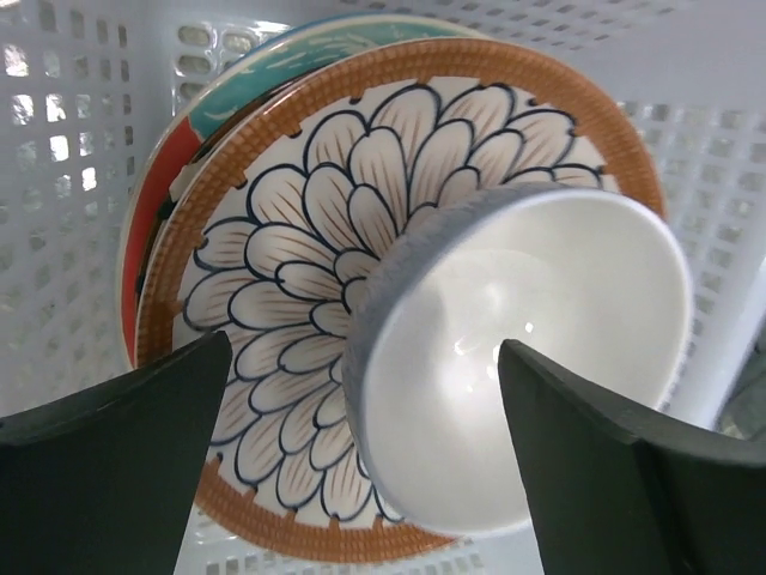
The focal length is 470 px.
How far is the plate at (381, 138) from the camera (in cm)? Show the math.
Real size ≈ 18.7 cm
Edges: (216, 520), (524, 49)
Size in the image = √((524 - 216)² + (520 - 49)²) = 563 px
Depth = focal length × real size / size in the image = 470 × 18.7 / 563 = 15.6 cm
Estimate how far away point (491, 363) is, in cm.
17.9
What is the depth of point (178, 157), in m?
0.149
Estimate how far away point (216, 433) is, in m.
0.166
